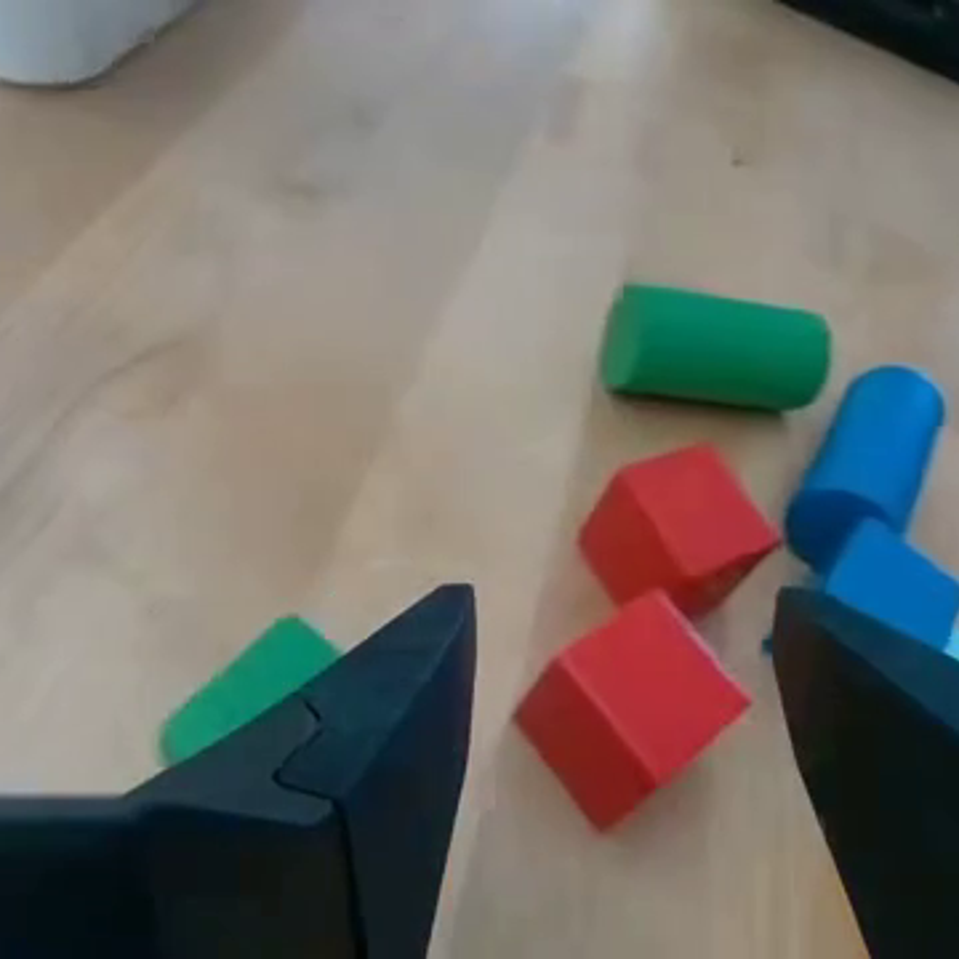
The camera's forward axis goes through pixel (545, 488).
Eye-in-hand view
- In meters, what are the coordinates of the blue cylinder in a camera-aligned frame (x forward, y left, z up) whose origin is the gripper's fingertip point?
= (0.107, -0.069, 0.020)
